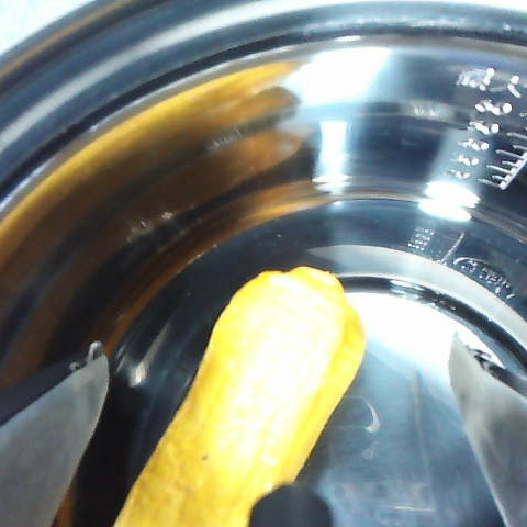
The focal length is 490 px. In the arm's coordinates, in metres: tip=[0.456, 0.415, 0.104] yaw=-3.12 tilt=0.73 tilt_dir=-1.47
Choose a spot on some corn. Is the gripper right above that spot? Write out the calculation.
Corn: at (258, 406)
Where the gripper would land: (281, 357)
Error right in the image: about -0.005 m
Error up in the image: about -0.013 m
Image right, in the arm's axes = (cos(yaw), sin(yaw)) = (cos(-3.12), sin(-3.12)) = (-1.000, -0.022)
Image up, in the arm's axes = (-sin(yaw), cos(yaw)) = (0.022, -1.000)
Move = error right * image right + error up * image up = -0.005 * (-1.000, -0.022) + (-0.013) * (0.022, -1.000) = (0.005, 0.013) m
New position = tip + move = (0.456, 0.415) + (0.005, 0.013) = (0.461, 0.428) m
Distance to move = sqrt(0.005^2 + 0.013^2) = 0.014 m
Lined up (within 0.02 m)? 0.014 < 0.02, so yes
